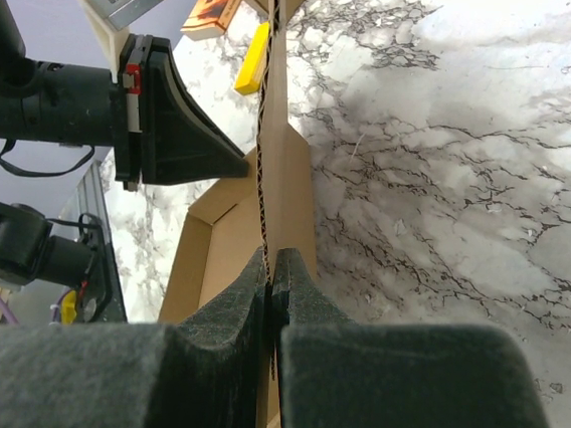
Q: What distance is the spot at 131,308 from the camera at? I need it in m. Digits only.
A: 0.45
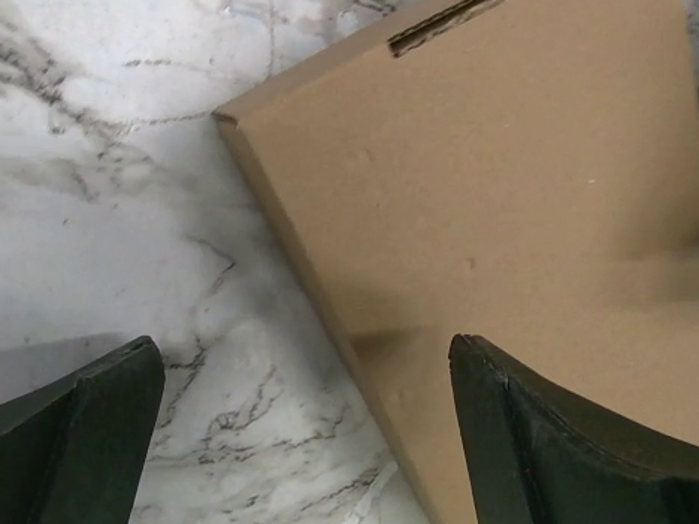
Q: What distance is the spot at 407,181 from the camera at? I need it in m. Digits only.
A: 0.15
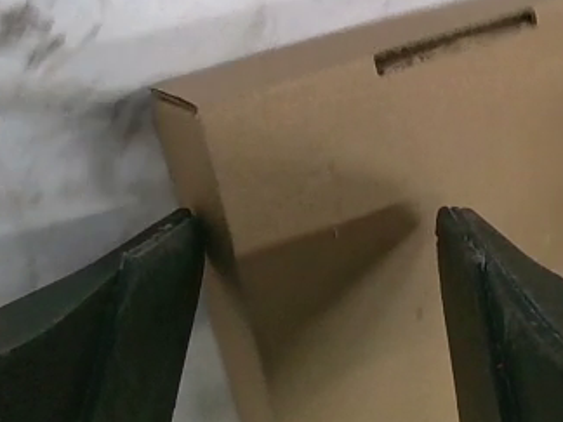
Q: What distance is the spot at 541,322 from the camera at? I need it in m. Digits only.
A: 0.08
